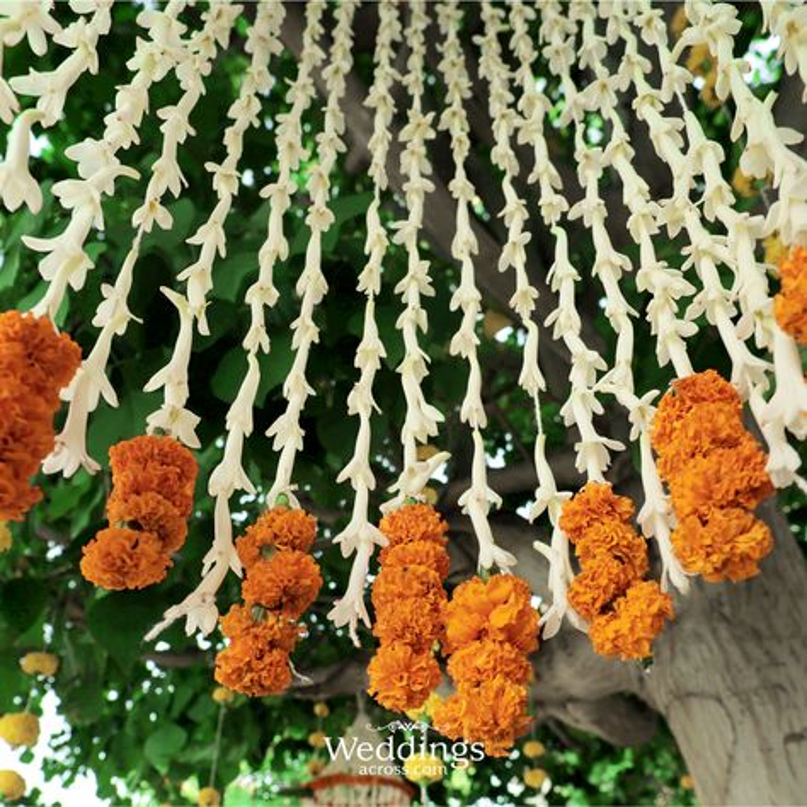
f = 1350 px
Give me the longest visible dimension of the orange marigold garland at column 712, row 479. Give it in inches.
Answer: about 5.0 in
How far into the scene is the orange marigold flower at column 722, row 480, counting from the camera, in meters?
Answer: about 0.819 m
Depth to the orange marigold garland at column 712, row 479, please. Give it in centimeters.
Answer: about 82.0 cm
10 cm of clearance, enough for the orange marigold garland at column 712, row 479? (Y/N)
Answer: Y
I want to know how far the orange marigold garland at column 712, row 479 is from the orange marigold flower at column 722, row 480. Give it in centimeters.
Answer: about 0.6 cm
